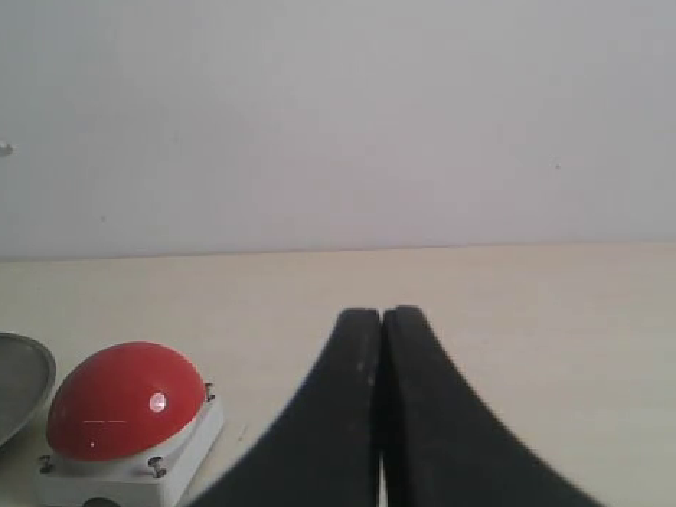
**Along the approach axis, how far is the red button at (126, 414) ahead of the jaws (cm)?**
22.5 cm forward.

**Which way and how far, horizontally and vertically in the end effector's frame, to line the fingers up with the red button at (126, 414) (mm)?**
Go 137 mm left and 197 mm down.

